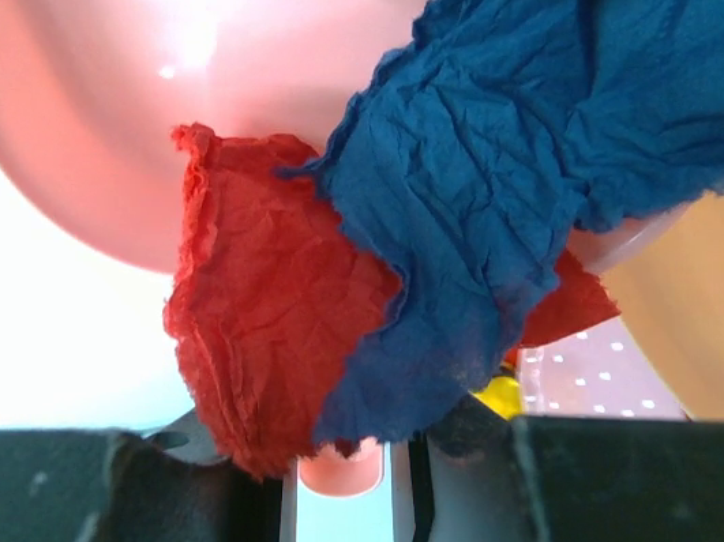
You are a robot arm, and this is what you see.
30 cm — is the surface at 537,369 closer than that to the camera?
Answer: No
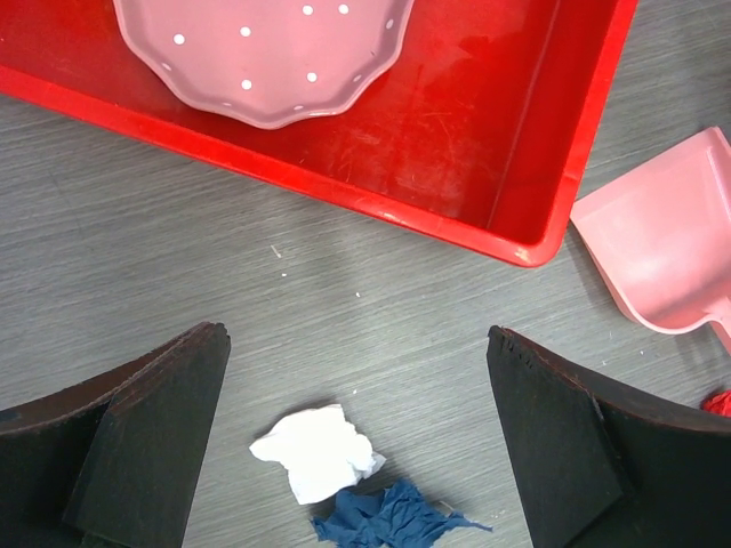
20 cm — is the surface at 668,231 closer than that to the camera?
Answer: No
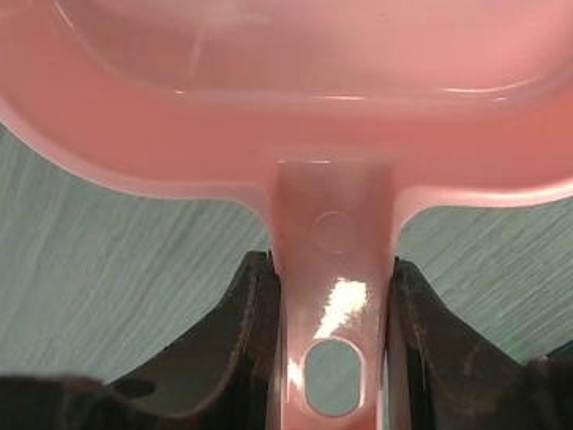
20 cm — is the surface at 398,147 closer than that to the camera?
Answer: Yes
